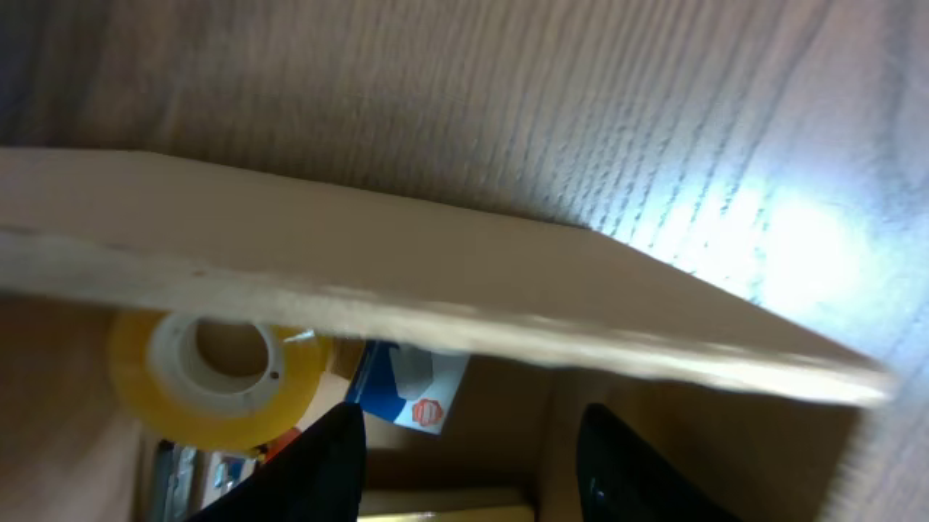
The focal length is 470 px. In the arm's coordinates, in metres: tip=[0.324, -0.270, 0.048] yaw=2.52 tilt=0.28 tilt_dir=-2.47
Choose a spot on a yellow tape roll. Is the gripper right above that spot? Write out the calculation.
Yellow tape roll: pixel (208, 432)
Where the gripper would land: (453, 354)
Offset right in the image ≈ -0.070 m
Offset up in the image ≈ -0.022 m
Image right, in the arm's axes = (cos(yaw), sin(yaw)) = (cos(2.52), sin(2.52)) = (-0.813, 0.582)
Image up, in the arm's axes = (-sin(yaw), cos(yaw)) = (-0.582, -0.813)
Move = offset right * image right + offset up * image up = -0.070 * (-0.813, 0.582) + (-0.022) * (-0.582, -0.813) = (0.070, -0.023) m
New position = tip + move = (0.324, -0.270) + (0.070, -0.023) = (0.394, -0.293) m
Length of the move = sqrt(0.070^2 + (-0.023)^2) = 0.074 m
Lined up (within 0.02 m)? 0.074 >= 0.02, so no
